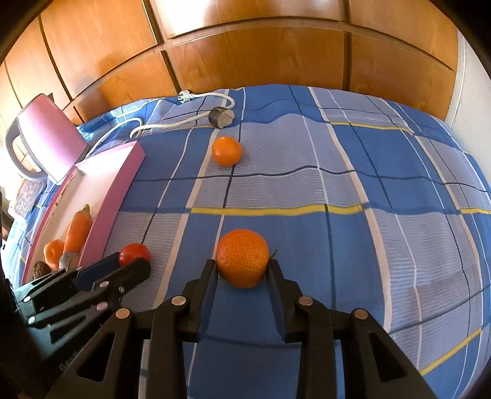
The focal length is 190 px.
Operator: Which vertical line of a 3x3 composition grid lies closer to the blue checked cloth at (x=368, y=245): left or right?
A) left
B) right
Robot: B
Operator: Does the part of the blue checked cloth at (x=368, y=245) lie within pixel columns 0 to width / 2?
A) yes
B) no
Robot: B
